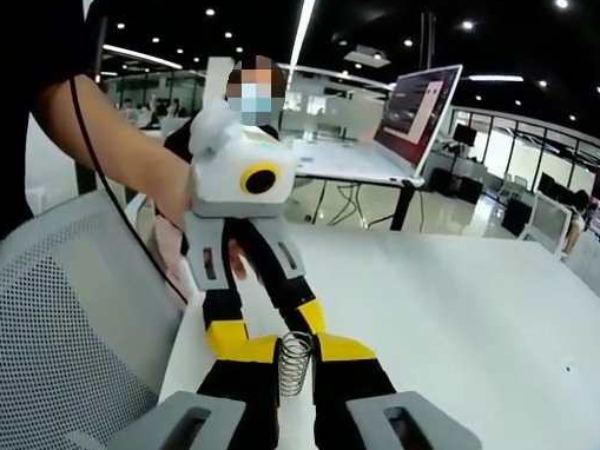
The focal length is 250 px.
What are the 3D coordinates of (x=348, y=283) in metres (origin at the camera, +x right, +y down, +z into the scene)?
(0.077, 0.092, 0.383)

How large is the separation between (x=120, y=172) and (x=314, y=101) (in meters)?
5.74

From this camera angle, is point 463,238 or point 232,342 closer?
point 232,342

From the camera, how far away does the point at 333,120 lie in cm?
531.4

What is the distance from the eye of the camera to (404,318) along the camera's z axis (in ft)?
1.04

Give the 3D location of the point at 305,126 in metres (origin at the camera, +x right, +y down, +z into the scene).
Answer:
(0.150, -2.247, 5.398)

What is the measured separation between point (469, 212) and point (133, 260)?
475.2cm

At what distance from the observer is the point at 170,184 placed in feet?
0.70

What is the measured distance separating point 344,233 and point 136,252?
1.381ft

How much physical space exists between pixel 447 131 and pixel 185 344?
6.45 m

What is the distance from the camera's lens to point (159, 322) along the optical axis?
231 mm

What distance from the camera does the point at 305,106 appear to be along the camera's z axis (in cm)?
527.3

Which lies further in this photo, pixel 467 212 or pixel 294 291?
pixel 467 212

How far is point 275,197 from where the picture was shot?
0.19m

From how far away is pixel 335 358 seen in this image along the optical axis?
8.4 cm

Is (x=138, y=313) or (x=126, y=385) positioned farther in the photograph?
(x=138, y=313)

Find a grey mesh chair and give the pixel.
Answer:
(31, 325)

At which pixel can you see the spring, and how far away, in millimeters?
[296,364], 112 millimeters

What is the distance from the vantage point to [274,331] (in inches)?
10.86
